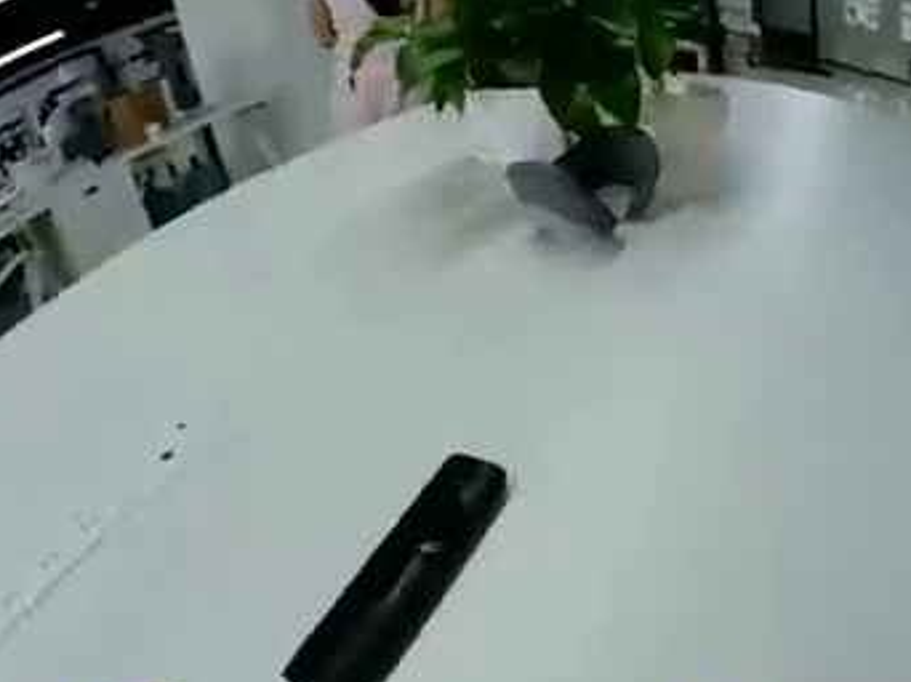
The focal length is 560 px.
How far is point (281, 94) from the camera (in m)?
2.37
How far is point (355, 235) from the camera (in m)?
0.60
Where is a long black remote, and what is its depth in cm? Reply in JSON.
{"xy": [350, 656], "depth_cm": 23.3}
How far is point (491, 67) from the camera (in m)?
0.49
